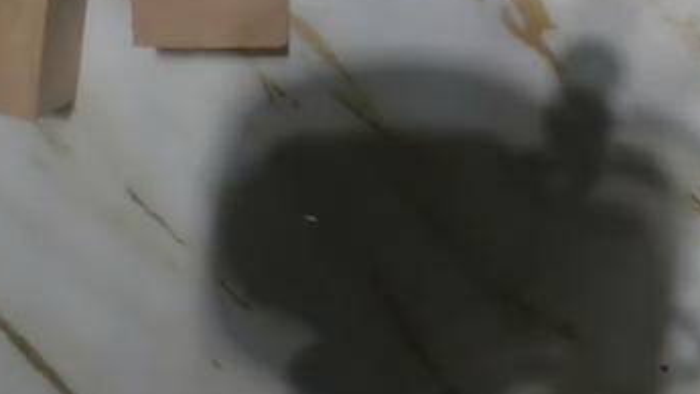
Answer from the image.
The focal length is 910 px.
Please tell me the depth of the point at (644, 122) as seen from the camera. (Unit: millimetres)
412
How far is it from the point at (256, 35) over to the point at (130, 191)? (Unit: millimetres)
115
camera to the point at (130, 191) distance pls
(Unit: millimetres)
417
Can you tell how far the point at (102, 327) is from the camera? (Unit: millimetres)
434
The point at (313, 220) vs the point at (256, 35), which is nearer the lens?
point at (256, 35)
